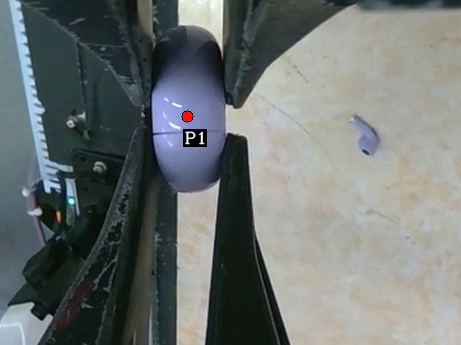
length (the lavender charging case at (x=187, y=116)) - 4.6 centimetres.
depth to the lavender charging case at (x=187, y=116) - 12.9 centimetres.
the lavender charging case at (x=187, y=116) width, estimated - 1.9 centimetres.
